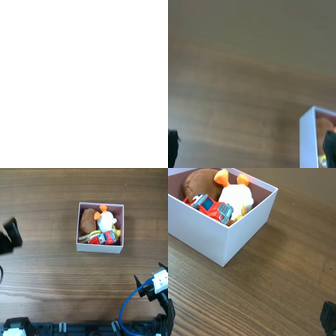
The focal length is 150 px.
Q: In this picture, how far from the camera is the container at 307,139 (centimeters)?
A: 42.4
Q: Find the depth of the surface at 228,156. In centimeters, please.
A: 40.2
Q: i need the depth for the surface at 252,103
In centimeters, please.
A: 52.1
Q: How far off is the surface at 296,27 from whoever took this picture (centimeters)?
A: 52.6
